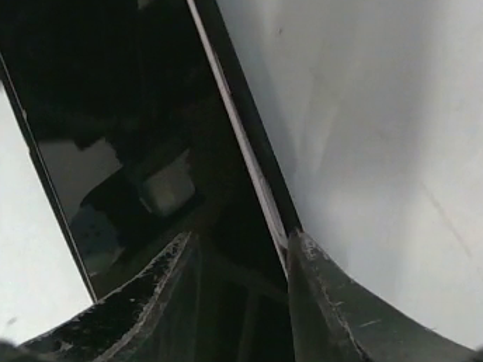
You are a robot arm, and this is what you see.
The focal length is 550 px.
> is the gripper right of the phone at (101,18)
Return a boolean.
true
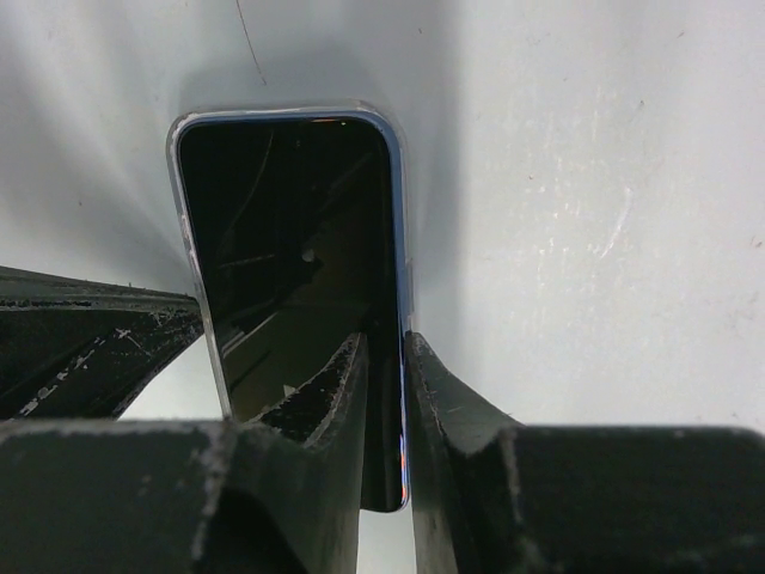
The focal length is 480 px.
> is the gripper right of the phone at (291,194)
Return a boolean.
true
